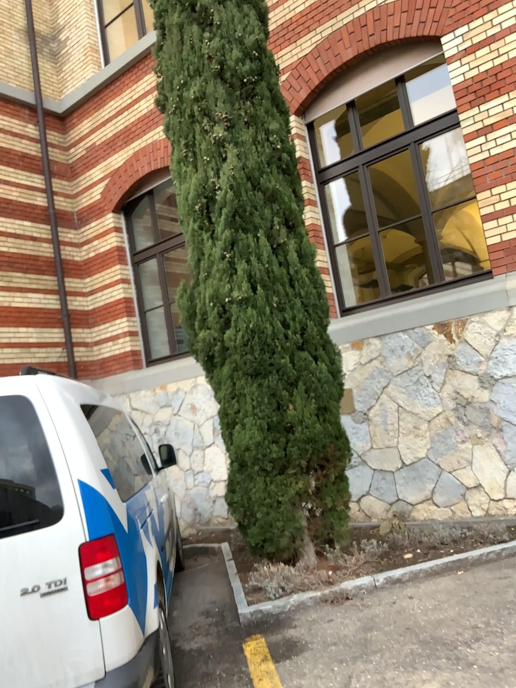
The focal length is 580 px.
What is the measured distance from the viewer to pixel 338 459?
4.68 meters

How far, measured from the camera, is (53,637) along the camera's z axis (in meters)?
2.21

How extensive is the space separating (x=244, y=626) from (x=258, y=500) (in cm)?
92

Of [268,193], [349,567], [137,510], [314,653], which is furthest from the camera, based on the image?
[268,193]

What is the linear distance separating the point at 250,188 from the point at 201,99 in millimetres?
911

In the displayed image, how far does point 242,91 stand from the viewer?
16.0 ft

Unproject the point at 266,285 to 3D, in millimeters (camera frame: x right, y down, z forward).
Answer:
(73, -407, 4539)

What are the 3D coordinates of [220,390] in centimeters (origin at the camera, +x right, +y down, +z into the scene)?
(-30, 43, 469)

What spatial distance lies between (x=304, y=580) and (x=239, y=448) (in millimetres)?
1093

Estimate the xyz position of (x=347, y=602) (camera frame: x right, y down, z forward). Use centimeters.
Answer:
(61, 180, 390)

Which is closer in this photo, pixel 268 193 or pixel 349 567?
pixel 349 567

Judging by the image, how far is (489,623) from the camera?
327cm

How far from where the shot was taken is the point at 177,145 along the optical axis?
5.00m

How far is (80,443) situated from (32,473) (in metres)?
0.25

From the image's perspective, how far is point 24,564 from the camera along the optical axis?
7.30 feet

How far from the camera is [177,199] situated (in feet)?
16.2

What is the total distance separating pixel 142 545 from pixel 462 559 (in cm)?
259

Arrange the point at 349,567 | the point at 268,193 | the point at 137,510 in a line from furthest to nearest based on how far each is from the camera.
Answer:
1. the point at 268,193
2. the point at 349,567
3. the point at 137,510

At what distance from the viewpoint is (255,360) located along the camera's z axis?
4.45 metres

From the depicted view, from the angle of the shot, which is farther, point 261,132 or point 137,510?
point 261,132

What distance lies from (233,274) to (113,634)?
284cm

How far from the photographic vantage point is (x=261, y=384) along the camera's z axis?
14.5ft
